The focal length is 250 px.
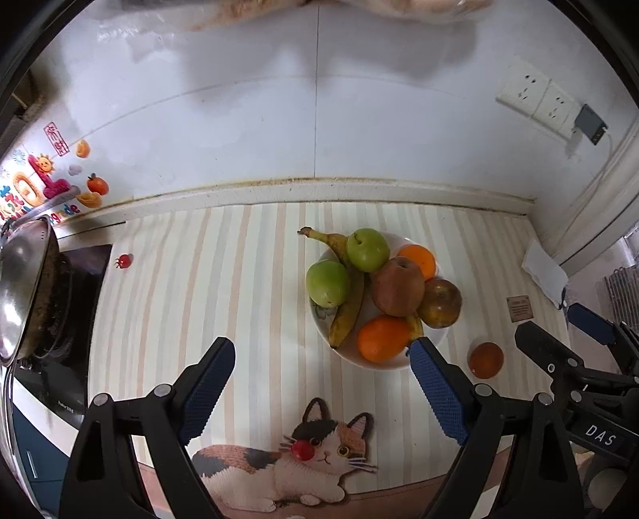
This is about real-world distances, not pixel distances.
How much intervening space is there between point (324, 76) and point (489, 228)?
0.427 m

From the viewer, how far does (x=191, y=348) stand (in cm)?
30.9

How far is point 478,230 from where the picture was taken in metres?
0.420

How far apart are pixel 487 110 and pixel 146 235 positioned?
63.8 cm

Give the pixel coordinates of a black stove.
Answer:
(80, 288)

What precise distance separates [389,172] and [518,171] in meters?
0.290

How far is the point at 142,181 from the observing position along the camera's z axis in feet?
1.131

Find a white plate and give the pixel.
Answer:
[439,339]

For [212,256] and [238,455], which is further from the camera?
[212,256]

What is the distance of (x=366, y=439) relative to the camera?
0.264m

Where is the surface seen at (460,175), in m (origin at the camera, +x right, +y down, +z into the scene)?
(0.264, -0.180, 0.386)

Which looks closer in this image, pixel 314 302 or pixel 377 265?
pixel 377 265

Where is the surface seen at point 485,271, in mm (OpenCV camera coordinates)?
(303, 1, 380)

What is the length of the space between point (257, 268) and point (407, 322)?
0.232m

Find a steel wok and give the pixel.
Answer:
(24, 288)

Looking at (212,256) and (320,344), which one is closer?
(320,344)

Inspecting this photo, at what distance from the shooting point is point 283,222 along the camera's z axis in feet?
1.339

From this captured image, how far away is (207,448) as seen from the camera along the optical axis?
9.66 inches

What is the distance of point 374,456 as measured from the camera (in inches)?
9.91

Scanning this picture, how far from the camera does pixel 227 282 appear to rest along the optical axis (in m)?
0.357
